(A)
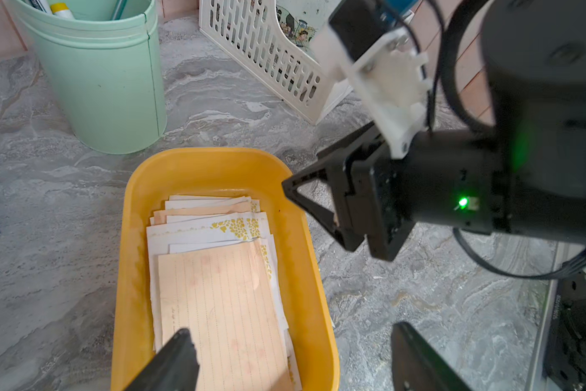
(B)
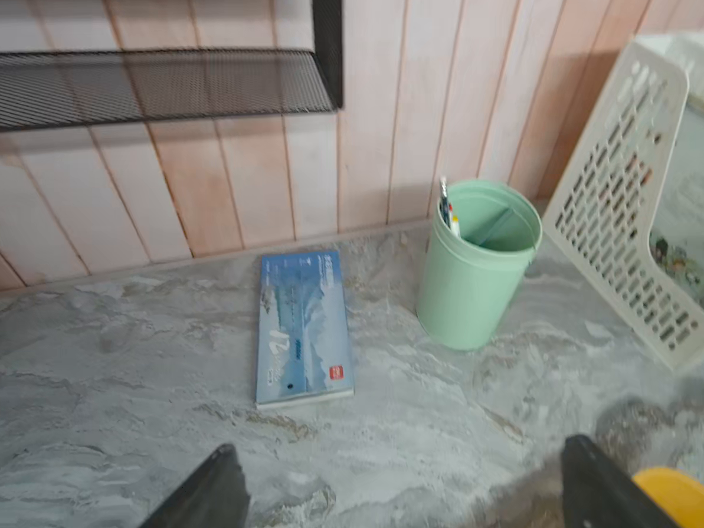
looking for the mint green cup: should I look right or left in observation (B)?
Right

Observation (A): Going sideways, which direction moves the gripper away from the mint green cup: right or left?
Right

